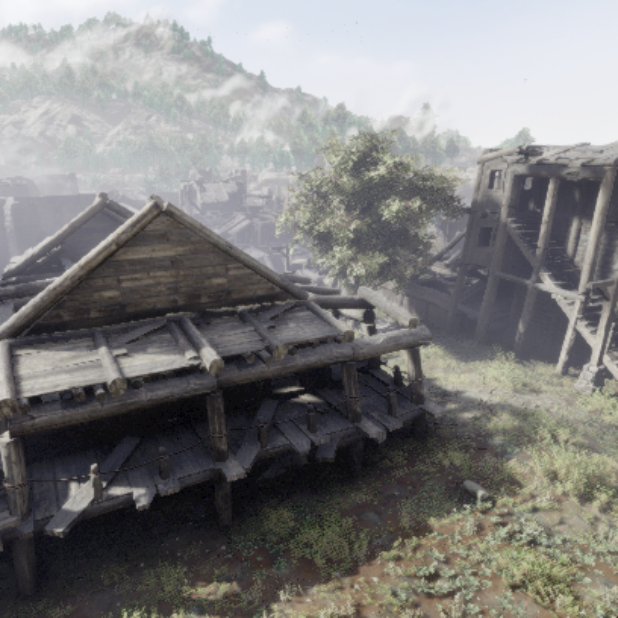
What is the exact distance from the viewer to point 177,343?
11941mm

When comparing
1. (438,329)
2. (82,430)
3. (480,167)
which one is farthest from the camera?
(438,329)

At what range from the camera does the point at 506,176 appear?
25131mm

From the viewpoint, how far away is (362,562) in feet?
34.9

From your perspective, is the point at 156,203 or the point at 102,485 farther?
the point at 156,203

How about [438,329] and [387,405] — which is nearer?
[387,405]

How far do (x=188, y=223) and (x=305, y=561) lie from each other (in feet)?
28.8

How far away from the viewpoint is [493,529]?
11247 mm

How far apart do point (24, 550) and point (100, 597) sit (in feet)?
6.35

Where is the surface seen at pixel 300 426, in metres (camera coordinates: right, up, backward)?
(-0.29, -3.35, -13.65)

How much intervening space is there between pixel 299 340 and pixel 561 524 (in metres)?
7.26

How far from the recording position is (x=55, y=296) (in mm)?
11321

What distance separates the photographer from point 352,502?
12.9m

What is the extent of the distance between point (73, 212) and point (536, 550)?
47.7m

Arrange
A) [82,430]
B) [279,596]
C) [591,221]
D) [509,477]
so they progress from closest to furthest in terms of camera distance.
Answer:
1. [279,596]
2. [82,430]
3. [509,477]
4. [591,221]

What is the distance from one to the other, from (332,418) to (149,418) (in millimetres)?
5262

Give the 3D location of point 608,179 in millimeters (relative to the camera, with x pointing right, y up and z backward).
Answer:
(11675, 5051, -20808)

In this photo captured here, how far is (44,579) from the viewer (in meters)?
10.3

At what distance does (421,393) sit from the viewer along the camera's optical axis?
49.9 ft

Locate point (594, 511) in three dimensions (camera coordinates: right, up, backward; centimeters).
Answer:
(645, -466, -1163)

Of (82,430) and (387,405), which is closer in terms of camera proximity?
(82,430)

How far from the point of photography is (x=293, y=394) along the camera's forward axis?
15.4m

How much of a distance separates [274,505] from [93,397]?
573 cm
